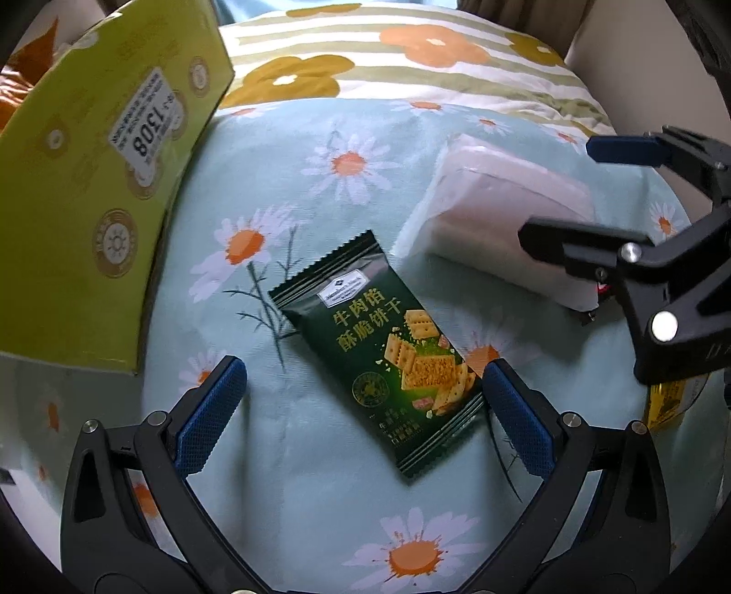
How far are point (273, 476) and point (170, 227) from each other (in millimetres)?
142

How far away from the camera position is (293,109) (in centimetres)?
18.9

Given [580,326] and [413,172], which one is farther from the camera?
[413,172]

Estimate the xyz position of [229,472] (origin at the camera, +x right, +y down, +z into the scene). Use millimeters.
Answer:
(-58, 81, 88)

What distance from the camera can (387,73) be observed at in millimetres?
491

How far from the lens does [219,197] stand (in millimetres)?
140

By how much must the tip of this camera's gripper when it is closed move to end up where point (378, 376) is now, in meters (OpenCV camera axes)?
(0.004, -0.002, -0.039)

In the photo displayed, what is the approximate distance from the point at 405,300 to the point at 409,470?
66mm

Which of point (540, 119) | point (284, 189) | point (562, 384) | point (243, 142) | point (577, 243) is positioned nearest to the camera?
point (577, 243)

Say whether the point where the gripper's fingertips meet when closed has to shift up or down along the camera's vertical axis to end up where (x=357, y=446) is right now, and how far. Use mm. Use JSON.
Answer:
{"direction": "down", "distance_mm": 28}

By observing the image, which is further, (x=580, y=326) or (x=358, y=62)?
(x=358, y=62)

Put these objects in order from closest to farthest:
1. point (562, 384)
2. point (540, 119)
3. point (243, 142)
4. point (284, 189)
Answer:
point (562, 384)
point (284, 189)
point (243, 142)
point (540, 119)

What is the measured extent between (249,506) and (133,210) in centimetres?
14.9

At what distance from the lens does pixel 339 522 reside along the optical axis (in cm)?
8.1

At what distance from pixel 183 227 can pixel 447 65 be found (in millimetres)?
696

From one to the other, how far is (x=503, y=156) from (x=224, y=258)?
0.14 metres

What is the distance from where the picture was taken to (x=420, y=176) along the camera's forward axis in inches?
5.79

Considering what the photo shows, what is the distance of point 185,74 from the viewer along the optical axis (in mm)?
114

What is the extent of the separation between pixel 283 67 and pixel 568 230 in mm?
717

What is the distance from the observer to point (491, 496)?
0.08 m

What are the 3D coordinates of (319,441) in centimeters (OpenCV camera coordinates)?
(-1.8, 6.1, 9.4)

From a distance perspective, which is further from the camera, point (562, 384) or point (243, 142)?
point (243, 142)

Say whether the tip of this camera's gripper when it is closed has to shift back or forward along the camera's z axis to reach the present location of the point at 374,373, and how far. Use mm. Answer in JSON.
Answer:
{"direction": "back", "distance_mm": 39}

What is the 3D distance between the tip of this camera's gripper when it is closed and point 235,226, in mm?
92

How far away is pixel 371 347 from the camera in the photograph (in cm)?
9.5

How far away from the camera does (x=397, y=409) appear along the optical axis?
0.292ft

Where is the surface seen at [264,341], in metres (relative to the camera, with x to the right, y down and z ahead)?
(-0.043, 0.025, 0.110)
